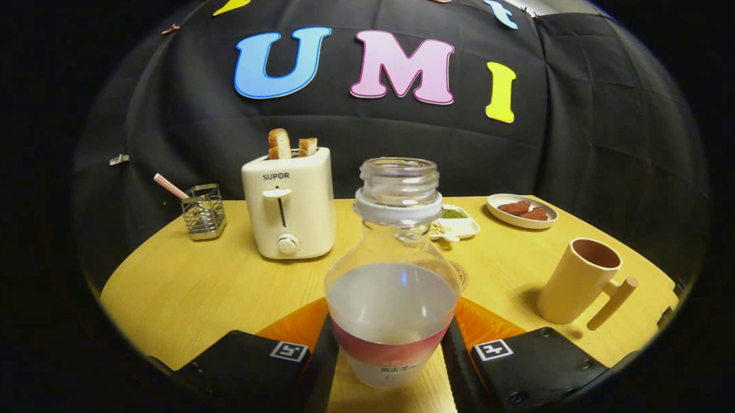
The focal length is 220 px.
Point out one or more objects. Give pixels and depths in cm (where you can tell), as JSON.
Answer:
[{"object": "clear juice bottle", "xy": [392, 275]}, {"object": "tan cup", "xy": [580, 281]}, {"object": "wooden table", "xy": [180, 289]}, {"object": "round coaster", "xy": [460, 273]}, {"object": "cream toaster", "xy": [289, 203], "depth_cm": 26.7}, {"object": "wire holder", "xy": [203, 210]}]

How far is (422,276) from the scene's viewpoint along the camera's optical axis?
0.083 meters

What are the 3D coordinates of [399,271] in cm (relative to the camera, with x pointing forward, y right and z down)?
(8.3, 1.2, 3.0)

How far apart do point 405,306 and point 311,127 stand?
60.7 centimetres

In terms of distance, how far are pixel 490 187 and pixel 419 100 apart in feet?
1.551

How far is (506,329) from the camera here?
7.7 centimetres

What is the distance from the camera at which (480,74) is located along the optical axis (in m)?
0.585

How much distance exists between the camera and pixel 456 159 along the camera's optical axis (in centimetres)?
69.8

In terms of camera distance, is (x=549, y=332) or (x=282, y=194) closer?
(x=549, y=332)

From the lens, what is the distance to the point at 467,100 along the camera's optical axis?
0.620 metres

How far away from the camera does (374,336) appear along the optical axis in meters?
0.079

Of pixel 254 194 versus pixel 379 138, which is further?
pixel 379 138

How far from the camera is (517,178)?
78.8cm

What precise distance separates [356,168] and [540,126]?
2.852 feet

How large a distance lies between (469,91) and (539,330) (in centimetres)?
81.1

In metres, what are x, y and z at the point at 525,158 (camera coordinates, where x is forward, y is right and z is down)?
(0.759, 0.686, -0.244)

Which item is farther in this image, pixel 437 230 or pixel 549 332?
pixel 437 230

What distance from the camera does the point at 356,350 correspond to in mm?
91
